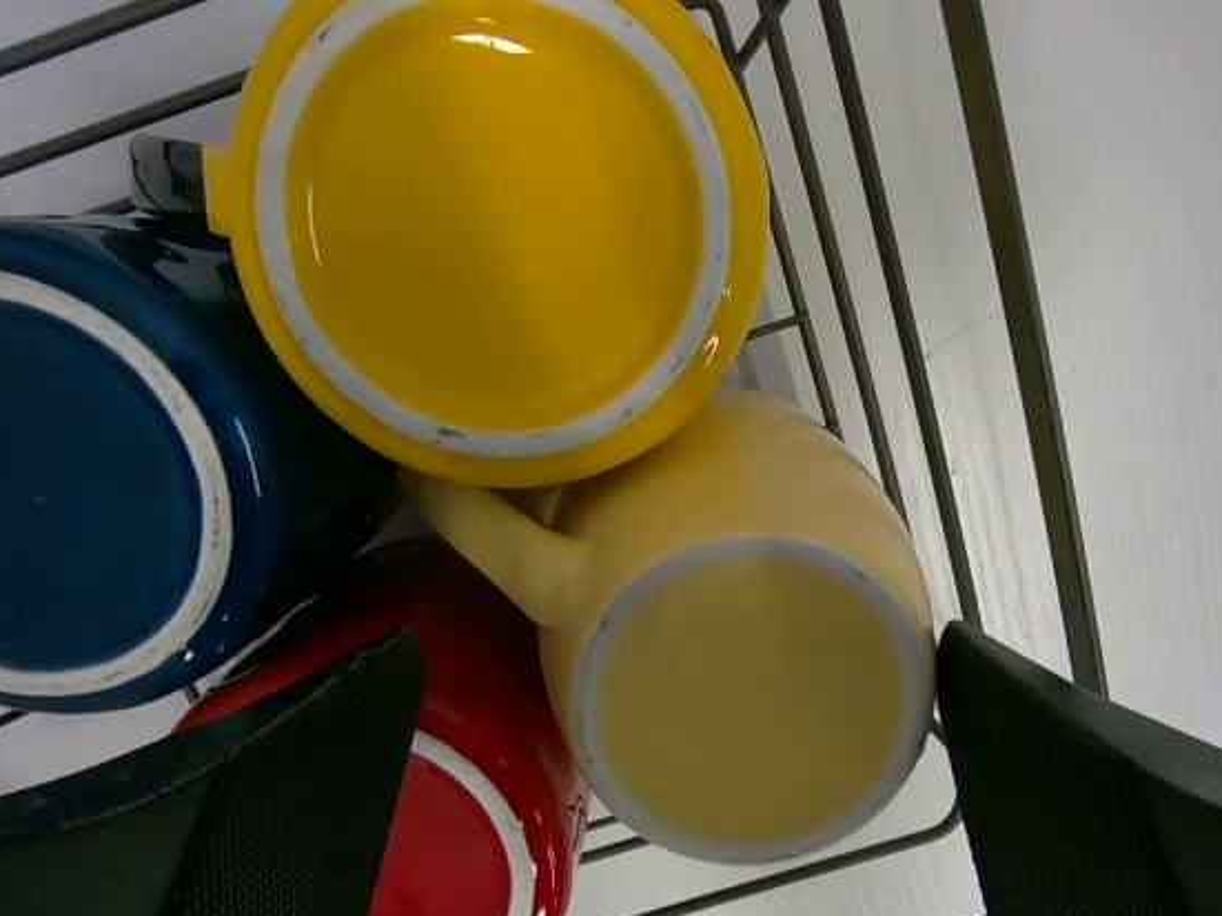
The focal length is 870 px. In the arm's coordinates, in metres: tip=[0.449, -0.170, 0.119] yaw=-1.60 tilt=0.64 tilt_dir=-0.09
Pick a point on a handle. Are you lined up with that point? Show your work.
Handle: at (176, 176)
Spot straight below the gripper: (671, 644)
Offset right in the image ≈ -0.083 m
Offset up in the image ≈ 0.079 m
Image right, in the arm's axes = (cos(yaw), sin(yaw)) = (cos(-1.60), sin(-1.60)) = (-0.029, -1.000)
Image up, in the arm's axes = (-sin(yaw), cos(yaw)) = (1.000, -0.029)
Move = offset right × image right + offset up × image up = -0.083 × (-0.029, -1.000) + 0.079 × (1.000, -0.029) = (0.081, 0.081) m
Target = tip + move = (0.449, -0.170) + (0.081, 0.081) = (0.530, -0.089) m
Length of the move = √(0.081² + 0.081²) = 0.115 m
Lined up (within 0.02 m)? 0.115 ≥ 0.02, so no
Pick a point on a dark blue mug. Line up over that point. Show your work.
Dark blue mug: at (158, 493)
Spot straight below the gripper: (671, 644)
Offset right in the image ≈ -0.081 m
Offset up in the image ≈ 0.028 m
Image right, in the arm's axes = (cos(yaw), sin(yaw)) = (cos(-1.60), sin(-1.60)) = (-0.029, -1.000)
Image up, in the arm's axes = (-sin(yaw), cos(yaw)) = (1.000, -0.029)
Move = offset right × image right + offset up × image up = -0.081 × (-0.029, -1.000) + 0.028 × (1.000, -0.029) = (0.030, 0.080) m
Target = tip + move = (0.449, -0.170) + (0.030, 0.080) = (0.479, -0.090) m
Length of the move = √(0.030² + 0.080²) = 0.085 m
Lined up before moving (within 0.02 m)? 0.085 ≥ 0.02, so no
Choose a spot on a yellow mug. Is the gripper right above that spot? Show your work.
Yellow mug: at (486, 205)
Spot straight below the gripper: (671, 644)
Offset right in the image ≈ -0.027 m
Offset up in the image ≈ 0.070 m
Image right, in the arm's axes = (cos(yaw), sin(yaw)) = (cos(-1.60), sin(-1.60)) = (-0.029, -1.000)
Image up, in the arm's axes = (-sin(yaw), cos(yaw)) = (1.000, -0.029)
Move = offset right × image right + offset up × image up = -0.027 × (-0.029, -1.000) + 0.070 × (1.000, -0.029) = (0.071, 0.025) m
Target = tip + move = (0.449, -0.170) + (0.071, 0.025) = (0.520, -0.145) m
Length of the move = √(0.071² + 0.025²) = 0.075 m
Lined up (within 0.02 m)? 0.075 ≥ 0.02, so no
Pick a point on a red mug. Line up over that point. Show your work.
Red mug: at (493, 810)
Spot straight below the gripper: (671, 644)
Offset right in the image ≈ -0.032 m
Offset up in the image ≈ -0.030 m
Image right, in the arm's axes = (cos(yaw), sin(yaw)) = (cos(-1.60), sin(-1.60)) = (-0.029, -1.000)
Image up, in the arm's axes = (-sin(yaw), cos(yaw)) = (1.000, -0.029)
Move = offset right × image right + offset up × image up = -0.032 × (-0.029, -1.000) + (-0.030) × (1.000, -0.029) = (-0.029, 0.033) m
Target = tip + move = (0.449, -0.170) + (-0.029, 0.033) = (0.420, -0.137) m
Length of the move = √((-0.029)² + 0.033²) = 0.044 m
Lined up before moving (within 0.02 m)? 0.044 ≥ 0.02, so no
